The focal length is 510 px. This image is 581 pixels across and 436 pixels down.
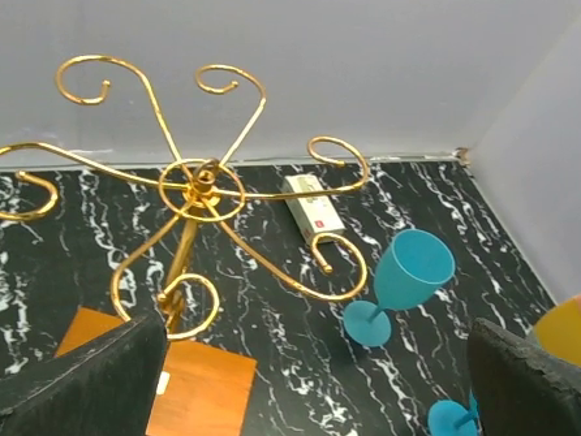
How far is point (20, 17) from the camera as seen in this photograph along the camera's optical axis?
0.594 metres

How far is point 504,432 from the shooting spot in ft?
0.363

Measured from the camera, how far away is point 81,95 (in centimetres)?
68.9

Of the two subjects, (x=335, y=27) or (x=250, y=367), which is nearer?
(x=250, y=367)

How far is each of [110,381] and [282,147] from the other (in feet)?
2.637

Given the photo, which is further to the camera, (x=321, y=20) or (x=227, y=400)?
(x=321, y=20)

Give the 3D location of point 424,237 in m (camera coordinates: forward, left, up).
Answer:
(0.632, -0.168, -0.025)

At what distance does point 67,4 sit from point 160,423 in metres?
0.473

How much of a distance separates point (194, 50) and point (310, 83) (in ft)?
0.645

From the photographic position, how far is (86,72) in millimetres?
668

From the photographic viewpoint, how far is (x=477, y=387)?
0.432 ft

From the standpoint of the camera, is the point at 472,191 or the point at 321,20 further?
the point at 472,191

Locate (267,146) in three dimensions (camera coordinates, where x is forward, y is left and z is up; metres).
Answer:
(0.881, 0.037, 0.120)

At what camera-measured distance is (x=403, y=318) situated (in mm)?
743

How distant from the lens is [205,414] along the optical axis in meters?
0.543

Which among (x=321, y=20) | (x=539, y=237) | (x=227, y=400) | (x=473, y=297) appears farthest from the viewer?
(x=539, y=237)

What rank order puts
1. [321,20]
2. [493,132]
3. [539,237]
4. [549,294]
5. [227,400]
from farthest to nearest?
1. [493,132]
2. [539,237]
3. [549,294]
4. [321,20]
5. [227,400]

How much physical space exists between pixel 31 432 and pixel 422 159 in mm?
1006

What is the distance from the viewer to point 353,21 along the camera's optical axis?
2.472 ft

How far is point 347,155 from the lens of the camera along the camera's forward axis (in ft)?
3.126

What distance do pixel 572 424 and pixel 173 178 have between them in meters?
0.744

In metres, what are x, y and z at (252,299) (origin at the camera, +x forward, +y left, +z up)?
(0.683, 0.051, -0.111)

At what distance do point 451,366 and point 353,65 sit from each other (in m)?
0.484
